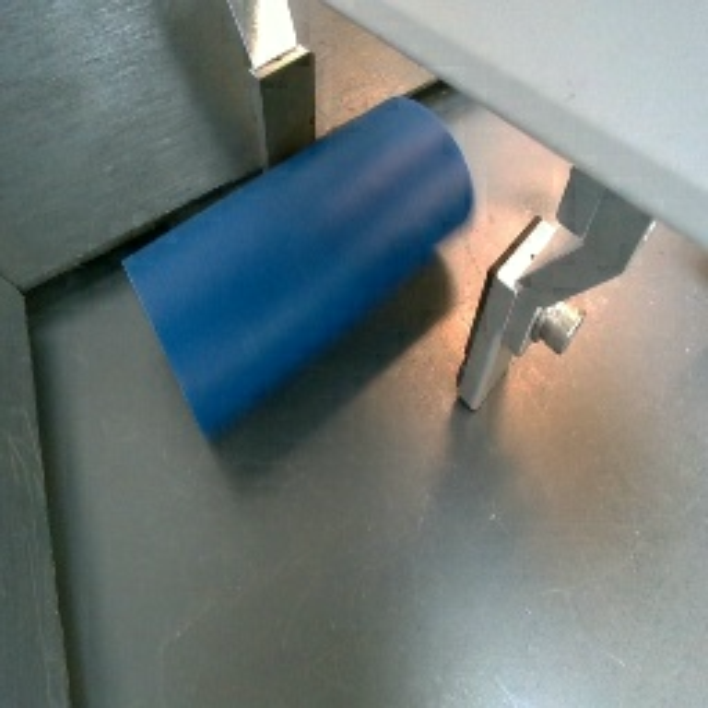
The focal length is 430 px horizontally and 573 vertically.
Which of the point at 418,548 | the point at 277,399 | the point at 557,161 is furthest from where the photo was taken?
the point at 557,161

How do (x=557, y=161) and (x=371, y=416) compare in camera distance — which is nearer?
(x=371, y=416)

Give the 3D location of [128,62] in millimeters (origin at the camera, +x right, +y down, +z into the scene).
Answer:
(-80, -82, 158)

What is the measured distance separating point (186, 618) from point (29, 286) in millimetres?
109

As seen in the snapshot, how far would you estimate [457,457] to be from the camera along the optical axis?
12.2 cm

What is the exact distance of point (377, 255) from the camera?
0.13 m

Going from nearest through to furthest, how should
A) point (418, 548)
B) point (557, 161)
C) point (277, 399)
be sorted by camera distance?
point (418, 548), point (277, 399), point (557, 161)

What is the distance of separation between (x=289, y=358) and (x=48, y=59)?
120mm

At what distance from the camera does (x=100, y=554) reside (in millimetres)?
113

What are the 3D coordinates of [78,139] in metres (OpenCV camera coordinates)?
(-0.096, -0.058, 0.154)

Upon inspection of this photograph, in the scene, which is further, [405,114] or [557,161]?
[557,161]

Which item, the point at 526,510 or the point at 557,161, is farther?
the point at 557,161

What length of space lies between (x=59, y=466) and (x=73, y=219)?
0.224 feet

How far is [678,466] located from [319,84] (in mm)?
163

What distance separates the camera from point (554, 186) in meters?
0.18

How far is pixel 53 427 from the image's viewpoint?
133 mm

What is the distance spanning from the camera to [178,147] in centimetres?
16.4

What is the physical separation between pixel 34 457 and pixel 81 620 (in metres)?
0.04

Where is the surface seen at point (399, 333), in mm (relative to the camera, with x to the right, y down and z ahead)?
(18, -6, 144)

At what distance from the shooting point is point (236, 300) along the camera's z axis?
4.55 inches

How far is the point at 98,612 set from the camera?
0.349 ft

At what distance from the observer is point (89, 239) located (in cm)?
15.6

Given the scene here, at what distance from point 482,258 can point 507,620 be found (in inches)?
3.72
